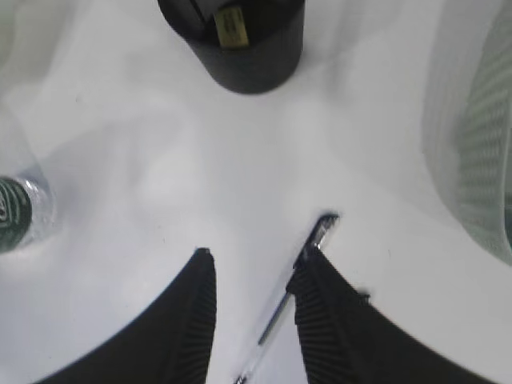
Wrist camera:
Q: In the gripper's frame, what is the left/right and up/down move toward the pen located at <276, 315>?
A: 19 mm to the right, 144 mm down
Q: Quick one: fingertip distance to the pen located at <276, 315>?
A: approximately 192 mm
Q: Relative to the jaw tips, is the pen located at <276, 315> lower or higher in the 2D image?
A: lower
